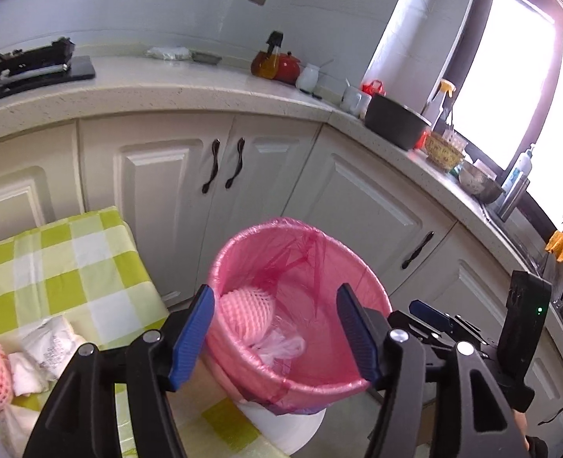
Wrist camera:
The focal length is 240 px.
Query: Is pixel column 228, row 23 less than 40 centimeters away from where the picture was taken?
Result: Nope
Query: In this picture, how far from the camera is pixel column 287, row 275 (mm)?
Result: The depth is 406 millimeters.
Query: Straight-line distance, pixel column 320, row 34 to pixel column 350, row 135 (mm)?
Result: I get 575 millimeters.
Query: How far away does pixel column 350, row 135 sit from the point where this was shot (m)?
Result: The depth is 0.571 meters.
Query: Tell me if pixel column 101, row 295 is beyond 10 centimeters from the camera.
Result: Yep
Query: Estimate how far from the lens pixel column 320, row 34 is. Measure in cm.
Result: It's about 73.8 centimeters away.
